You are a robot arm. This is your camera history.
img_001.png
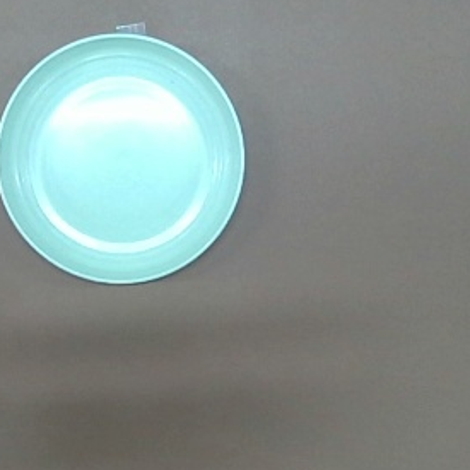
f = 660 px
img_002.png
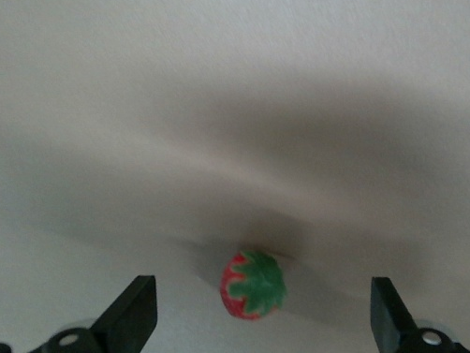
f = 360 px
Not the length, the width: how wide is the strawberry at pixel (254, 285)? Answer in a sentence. Edge to edge, the strawberry at pixel (254, 285) spans 0.033 meters.
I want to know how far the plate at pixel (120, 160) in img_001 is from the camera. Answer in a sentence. The distance from the camera to the plate at pixel (120, 160) in img_001 comes out to 0.544 meters.
